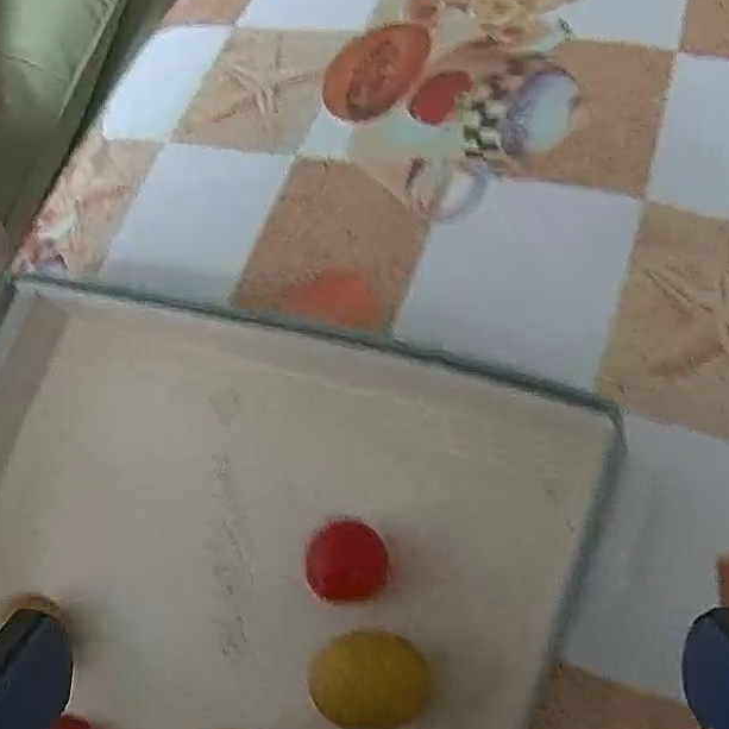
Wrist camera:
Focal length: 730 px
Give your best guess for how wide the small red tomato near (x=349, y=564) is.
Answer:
0.021 m
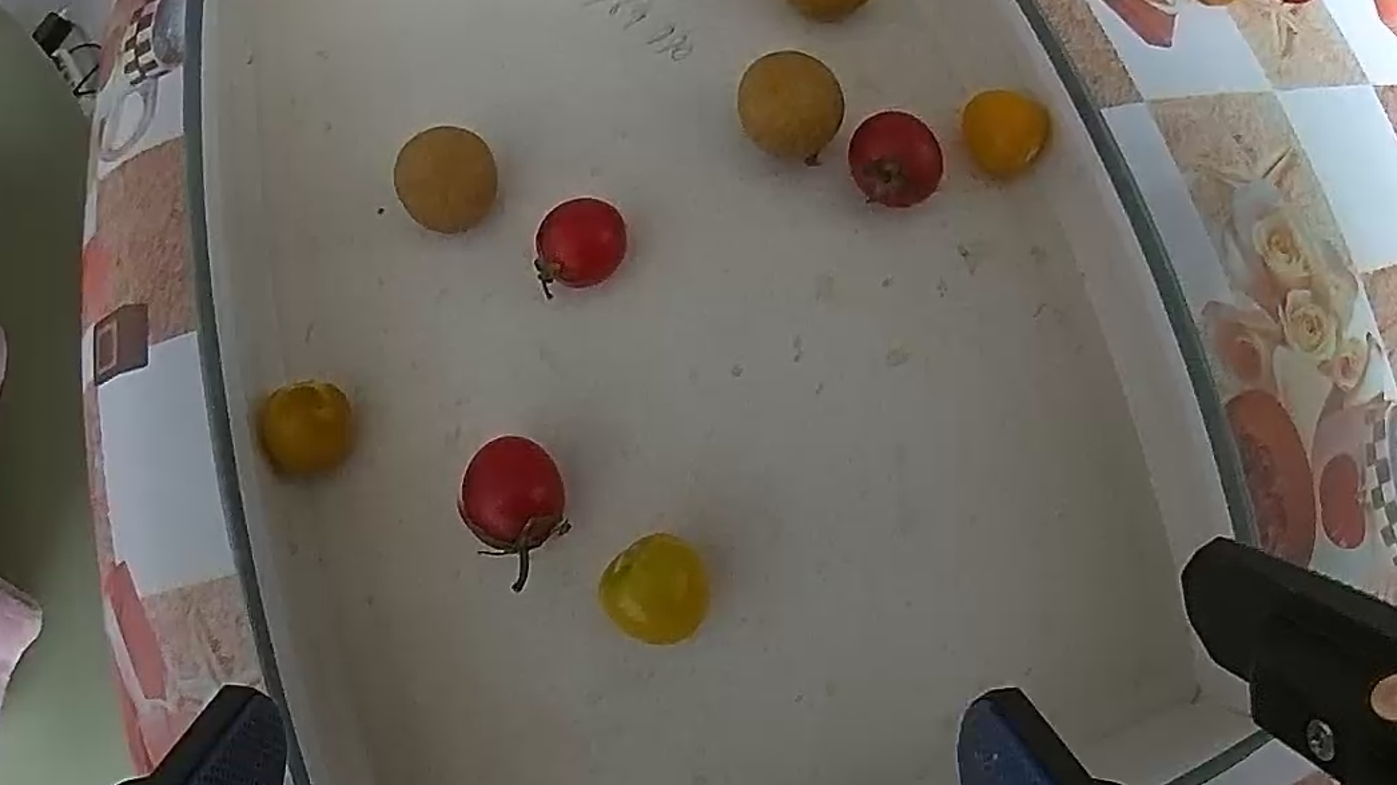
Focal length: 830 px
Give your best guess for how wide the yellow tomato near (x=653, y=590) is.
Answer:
0.022 m
